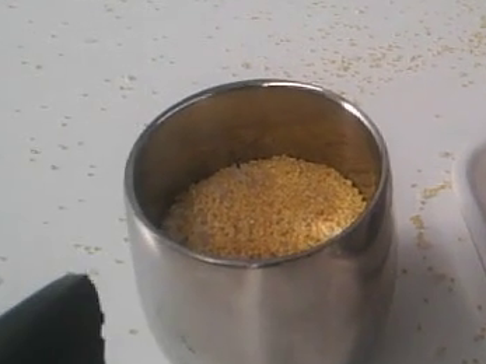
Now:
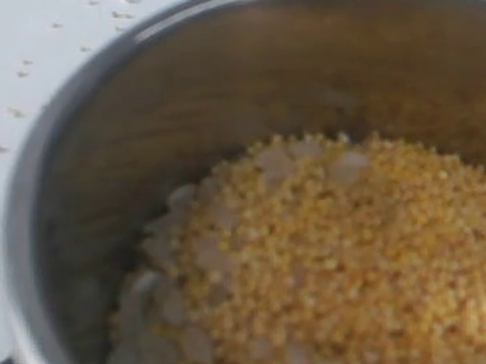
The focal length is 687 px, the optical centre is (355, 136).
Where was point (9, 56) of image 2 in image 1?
[54, 113]
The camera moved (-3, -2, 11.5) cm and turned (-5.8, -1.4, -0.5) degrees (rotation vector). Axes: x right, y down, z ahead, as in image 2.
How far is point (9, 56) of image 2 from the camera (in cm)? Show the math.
Same point in image 1: (54, 113)
Lens distortion: small
Corrected for the turn = (54, 113) rotated by (5.8, 1.4, 0.5) degrees = (72, 41)
Parallax in x = 72 − 9 = 63 px
Pixels from centre = 72 − 355 = -283 px
Depth = (focal length × move right − pixels from centre × move ahead) / parallax = (687 × (-3) − (-283) × 11.5) / 63 = (-2061 − (-3254.5)) / 63 = 1193.5 / 63 = 18.9 cm
